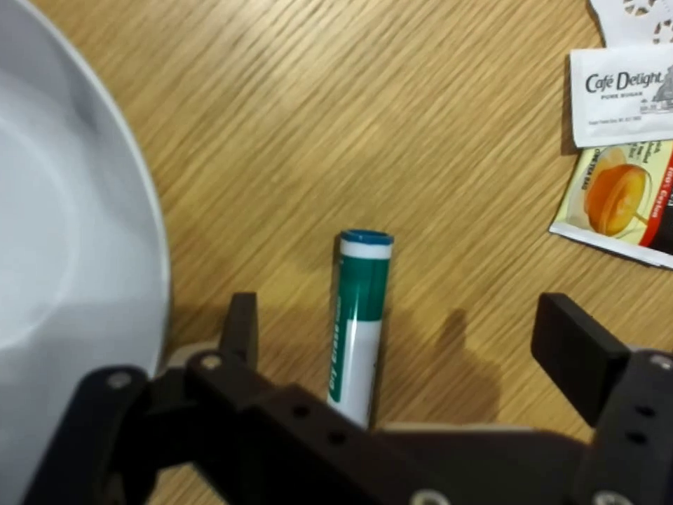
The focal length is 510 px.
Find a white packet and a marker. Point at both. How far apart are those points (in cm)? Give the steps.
White packet: at (634, 83), depth ≈ 19.8 cm
Marker: at (366, 246), depth ≈ 18.2 cm
Offset in the image plane ≈ 12.3 cm
Depth offset = 19.8 − 18.2 = 1.6 cm
Distance = √(offset in the image plane² + depth offset²) = √(12.3² + 1.6²) = 12.4 cm
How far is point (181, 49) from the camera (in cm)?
17.6
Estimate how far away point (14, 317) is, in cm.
17.7
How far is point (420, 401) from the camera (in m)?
0.216
